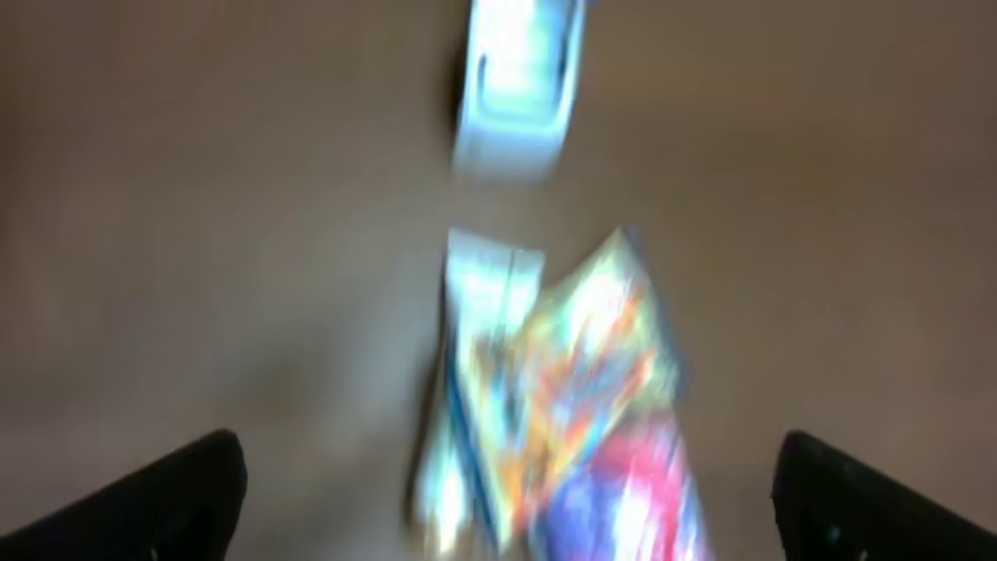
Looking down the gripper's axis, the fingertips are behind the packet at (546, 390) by 21.5 cm.
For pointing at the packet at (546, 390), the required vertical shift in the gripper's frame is down.
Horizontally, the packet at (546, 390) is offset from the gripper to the right.
